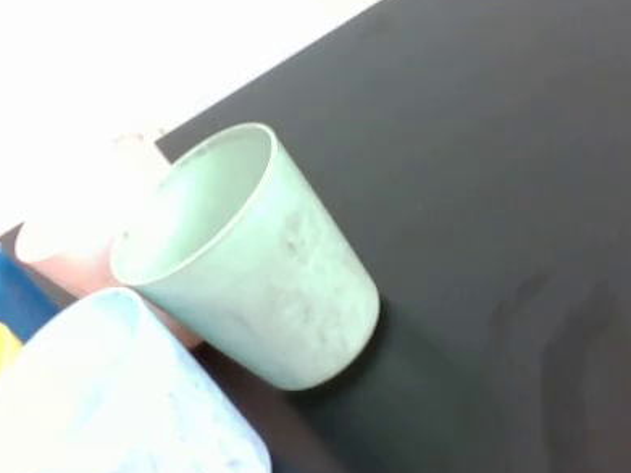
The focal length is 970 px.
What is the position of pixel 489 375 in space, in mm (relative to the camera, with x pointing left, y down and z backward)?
(-53, 42, -298)

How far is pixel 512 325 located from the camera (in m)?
0.305

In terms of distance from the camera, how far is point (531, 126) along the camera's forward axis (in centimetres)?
36.5

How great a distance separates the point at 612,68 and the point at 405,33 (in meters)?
0.142

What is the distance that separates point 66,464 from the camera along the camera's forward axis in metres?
0.271

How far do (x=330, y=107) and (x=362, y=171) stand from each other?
0.233ft

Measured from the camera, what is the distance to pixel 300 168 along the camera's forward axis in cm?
45.1

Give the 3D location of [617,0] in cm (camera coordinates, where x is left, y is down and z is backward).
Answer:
(-11.9, -9.3, -38.4)

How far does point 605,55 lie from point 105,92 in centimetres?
35.4

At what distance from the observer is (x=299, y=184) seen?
0.316 m

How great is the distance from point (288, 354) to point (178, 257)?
5.7 centimetres

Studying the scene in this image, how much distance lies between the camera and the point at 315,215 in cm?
32.1

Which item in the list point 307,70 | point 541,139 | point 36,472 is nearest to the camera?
point 36,472

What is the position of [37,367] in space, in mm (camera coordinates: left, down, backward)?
(91, 43, -324)

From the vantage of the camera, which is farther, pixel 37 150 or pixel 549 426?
pixel 37 150

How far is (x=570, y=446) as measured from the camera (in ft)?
0.869

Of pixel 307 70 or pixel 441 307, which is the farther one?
pixel 307 70

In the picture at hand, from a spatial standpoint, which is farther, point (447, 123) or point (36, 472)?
point (447, 123)

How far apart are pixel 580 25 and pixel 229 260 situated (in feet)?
0.604

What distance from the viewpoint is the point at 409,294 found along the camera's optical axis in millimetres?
344

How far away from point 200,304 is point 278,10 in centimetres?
30.6

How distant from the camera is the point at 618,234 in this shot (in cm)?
30.3

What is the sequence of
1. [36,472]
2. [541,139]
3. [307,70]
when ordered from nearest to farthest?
[36,472]
[541,139]
[307,70]
